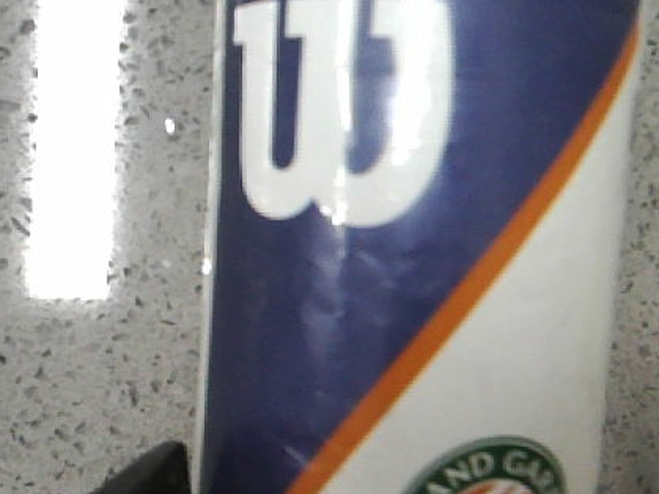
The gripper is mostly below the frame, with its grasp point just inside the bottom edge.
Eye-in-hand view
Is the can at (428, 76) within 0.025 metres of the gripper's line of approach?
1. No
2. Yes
1
